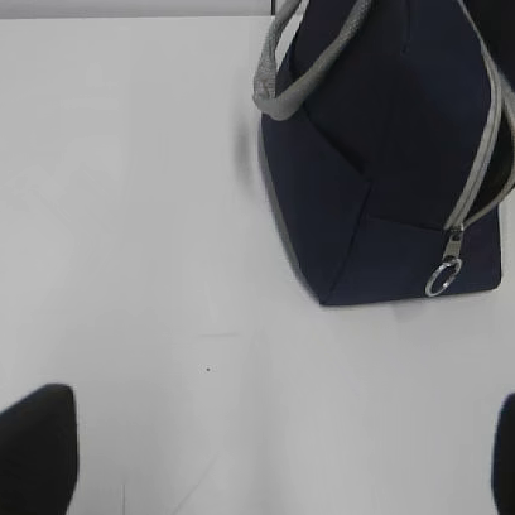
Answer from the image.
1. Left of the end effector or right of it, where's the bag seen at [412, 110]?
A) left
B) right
B
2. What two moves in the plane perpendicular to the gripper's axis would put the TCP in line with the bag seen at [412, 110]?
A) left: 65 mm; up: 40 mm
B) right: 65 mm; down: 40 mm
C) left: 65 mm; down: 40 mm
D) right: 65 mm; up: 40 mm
D
